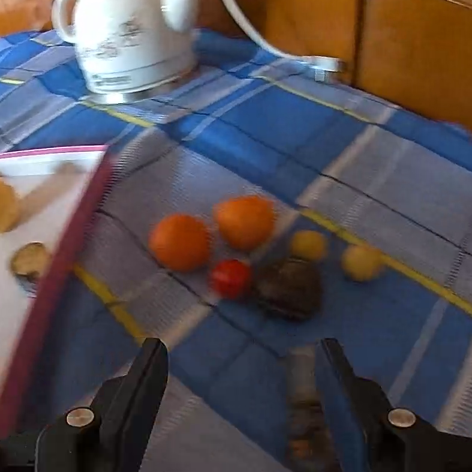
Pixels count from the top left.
If the yellow fruit at [309, 244] and the orange at [179, 241] traded places, would the yellow fruit at [309, 244] then be on the left or right of the orange at [179, 241] in the photo?
=> Left
If the image is turned a quarter turn clockwise, does the orange at [179, 241] end up higher or lower than the yellow fruit at [309, 244]?
=> Higher
